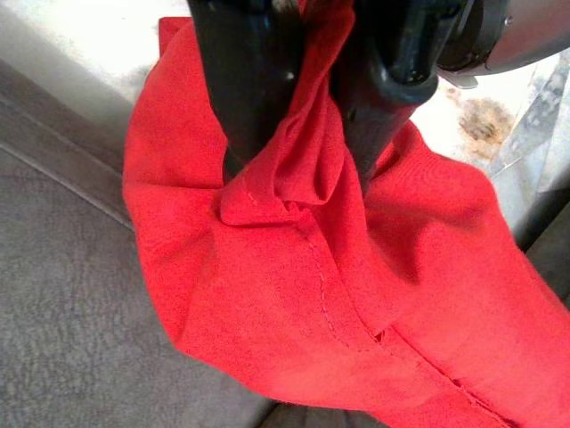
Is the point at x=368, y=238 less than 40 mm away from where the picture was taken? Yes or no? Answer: No
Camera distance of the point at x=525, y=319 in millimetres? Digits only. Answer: 108
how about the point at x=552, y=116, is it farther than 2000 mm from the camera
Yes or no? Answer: No
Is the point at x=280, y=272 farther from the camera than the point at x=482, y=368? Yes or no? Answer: No
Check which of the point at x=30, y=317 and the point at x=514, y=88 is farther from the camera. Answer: point at x=514, y=88
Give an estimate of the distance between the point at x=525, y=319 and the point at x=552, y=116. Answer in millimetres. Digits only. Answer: 974
